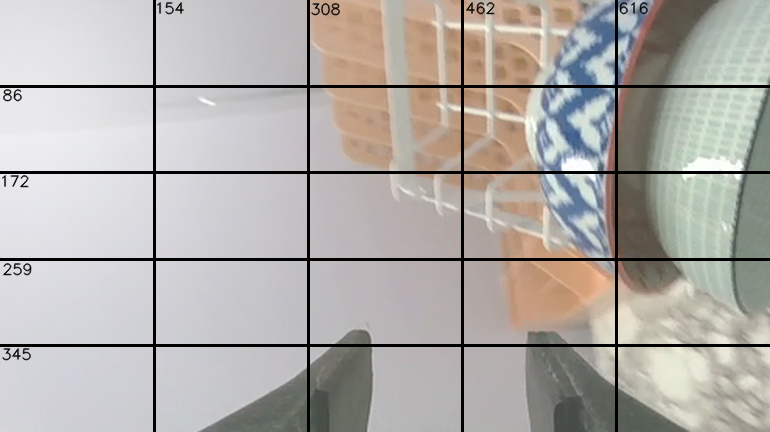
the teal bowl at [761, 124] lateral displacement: right: 78 millimeters
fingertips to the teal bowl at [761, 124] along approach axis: 41 millimeters
